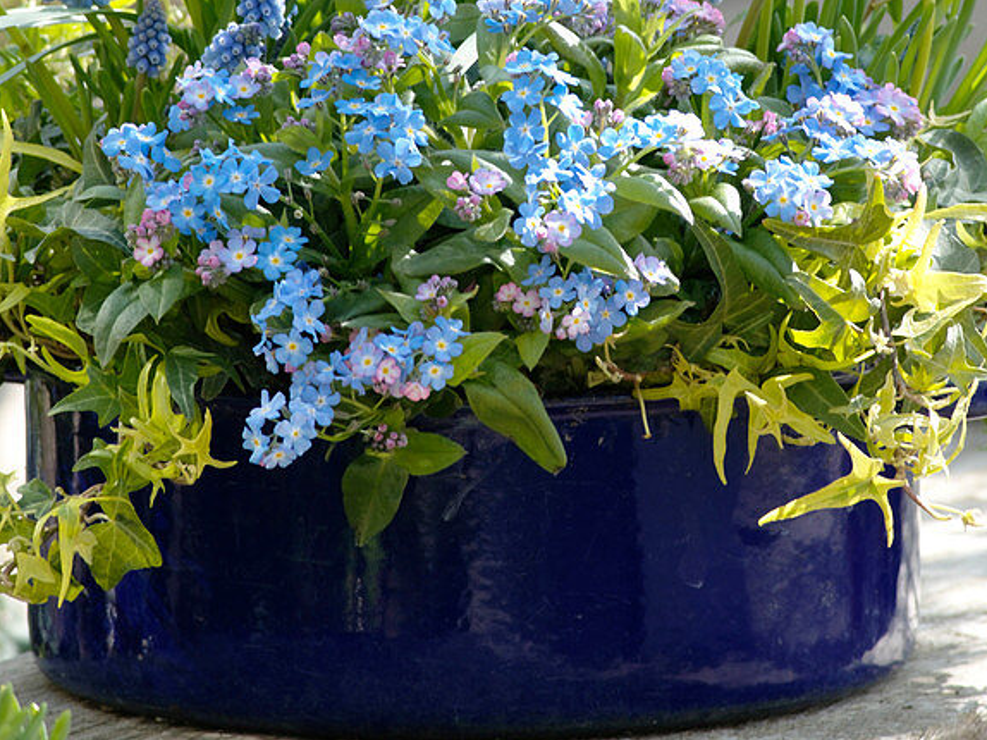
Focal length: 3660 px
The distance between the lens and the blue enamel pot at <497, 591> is 120.5cm.
